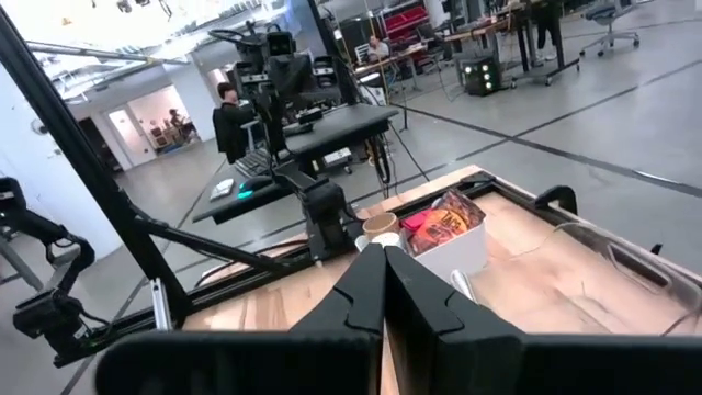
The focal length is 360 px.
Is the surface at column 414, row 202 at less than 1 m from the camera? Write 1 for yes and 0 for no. 1
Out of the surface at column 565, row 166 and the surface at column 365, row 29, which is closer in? surface at column 565, row 166
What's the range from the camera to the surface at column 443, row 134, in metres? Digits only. 4.14
